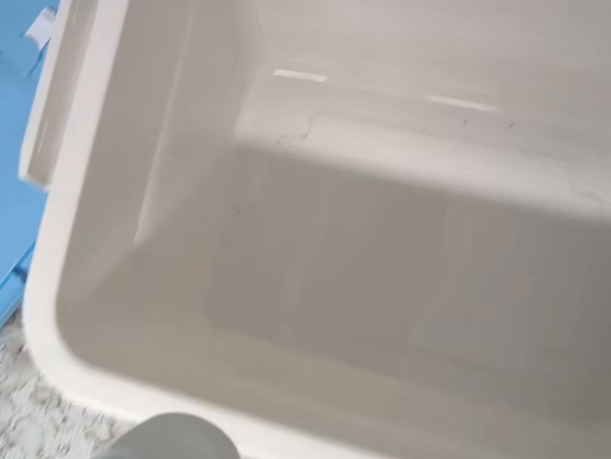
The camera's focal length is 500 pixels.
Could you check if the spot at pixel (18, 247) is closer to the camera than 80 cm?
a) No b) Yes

b

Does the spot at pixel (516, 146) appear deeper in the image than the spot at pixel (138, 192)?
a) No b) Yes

b

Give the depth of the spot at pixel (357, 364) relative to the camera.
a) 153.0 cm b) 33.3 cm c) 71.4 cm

b

